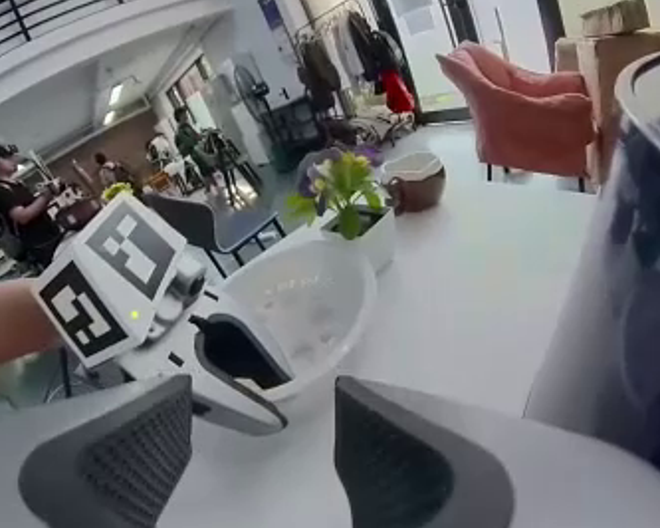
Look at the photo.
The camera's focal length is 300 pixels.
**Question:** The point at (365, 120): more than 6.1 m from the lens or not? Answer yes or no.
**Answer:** No.

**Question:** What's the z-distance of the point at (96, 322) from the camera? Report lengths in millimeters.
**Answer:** 128

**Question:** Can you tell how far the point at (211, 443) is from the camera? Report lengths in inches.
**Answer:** 10.4

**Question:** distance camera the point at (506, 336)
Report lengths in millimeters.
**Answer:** 260

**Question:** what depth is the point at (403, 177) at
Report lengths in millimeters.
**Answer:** 430

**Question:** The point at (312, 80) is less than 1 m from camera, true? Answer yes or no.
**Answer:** No.

